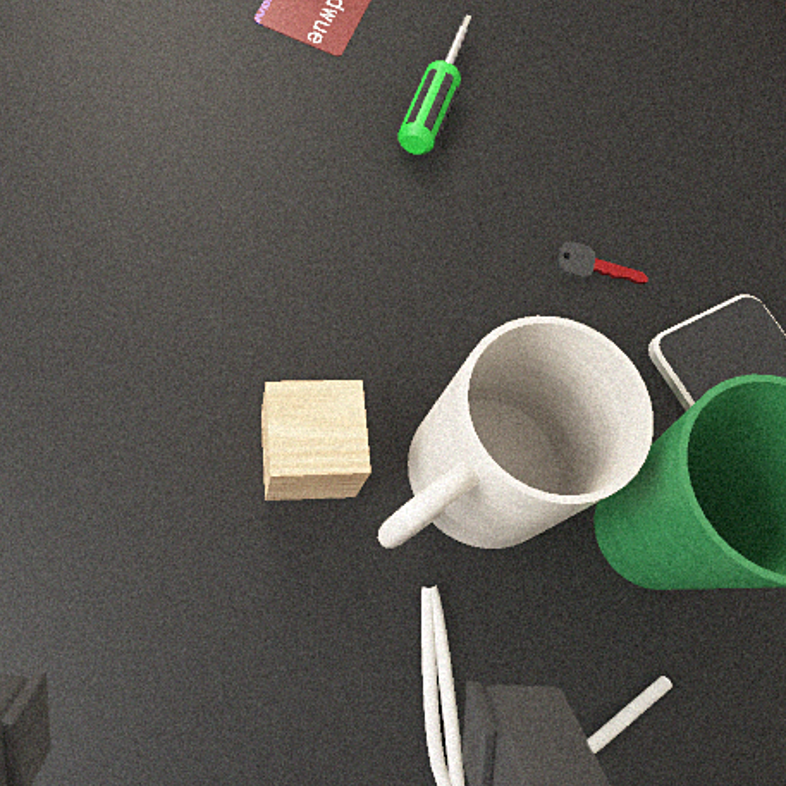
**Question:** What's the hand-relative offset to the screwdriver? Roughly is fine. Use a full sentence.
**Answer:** The TCP reaches the screwdriver after a tool-frame translation of 0.07 m right, 0.15 m up and 0.32 m forward.

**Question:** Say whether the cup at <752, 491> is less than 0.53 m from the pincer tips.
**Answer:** yes

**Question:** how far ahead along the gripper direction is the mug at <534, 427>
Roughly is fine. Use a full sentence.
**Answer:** The forward offset of the mug at <534, 427> from the gripper's fingertips along the gripper's axis is 0.25 m.

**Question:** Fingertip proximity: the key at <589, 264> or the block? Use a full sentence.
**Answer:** Between the block and the key at <589, 264>, the end-of-arm tool is nearest to the block.

